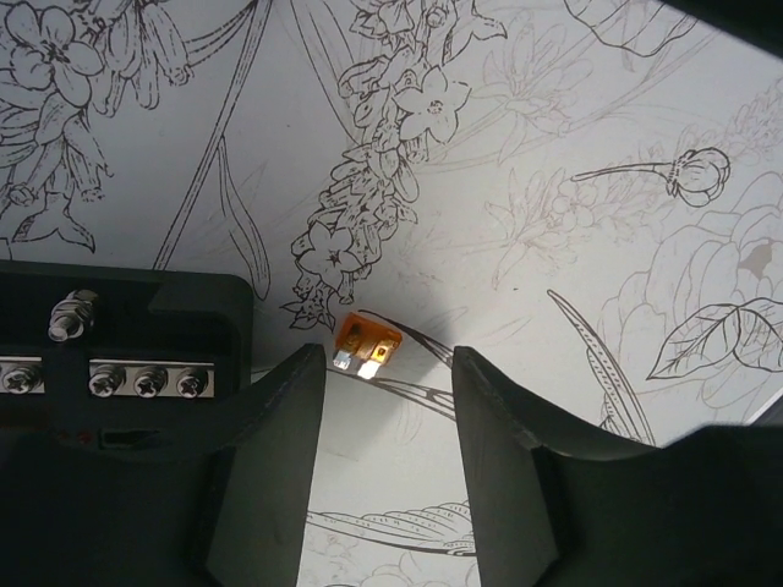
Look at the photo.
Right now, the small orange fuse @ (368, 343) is 0.005 metres from the gripper tips.
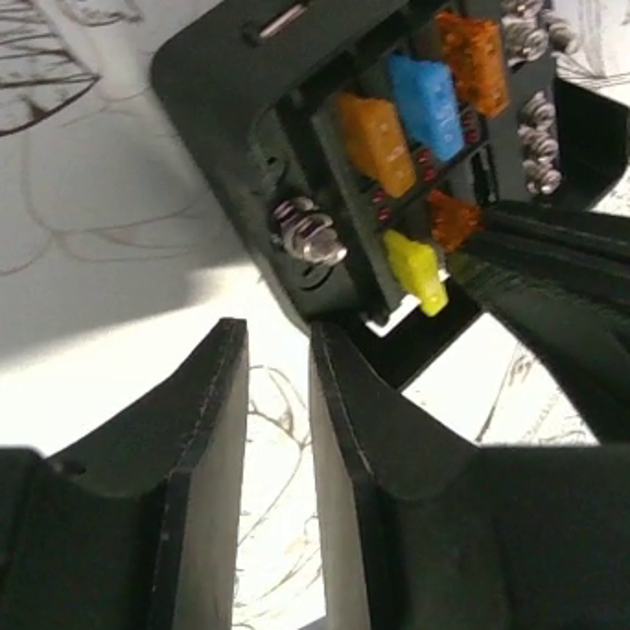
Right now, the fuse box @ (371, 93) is 0.056 metres from the gripper tips.
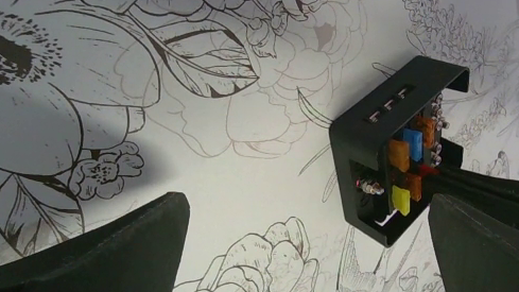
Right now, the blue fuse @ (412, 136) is 0.099 metres from the gripper tips.
